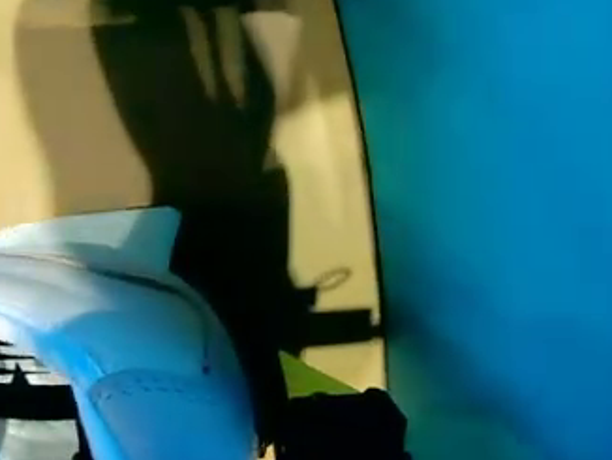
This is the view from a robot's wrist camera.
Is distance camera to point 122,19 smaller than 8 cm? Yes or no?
No.
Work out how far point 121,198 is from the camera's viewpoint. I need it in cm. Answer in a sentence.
In camera coordinates, point 121,198 has a depth of 14.5 cm.
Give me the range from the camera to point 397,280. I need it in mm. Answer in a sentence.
The distance from the camera to point 397,280 is 156 mm.
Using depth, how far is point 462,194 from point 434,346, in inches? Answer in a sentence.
Taking depth into account, point 462,194 and point 434,346 are 2.3 in apart.
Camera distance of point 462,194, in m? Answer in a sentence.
From the lens, point 462,194 is about 0.103 m away.
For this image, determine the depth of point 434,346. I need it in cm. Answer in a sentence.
From the viewpoint of this photo, point 434,346 is 13.1 cm away.
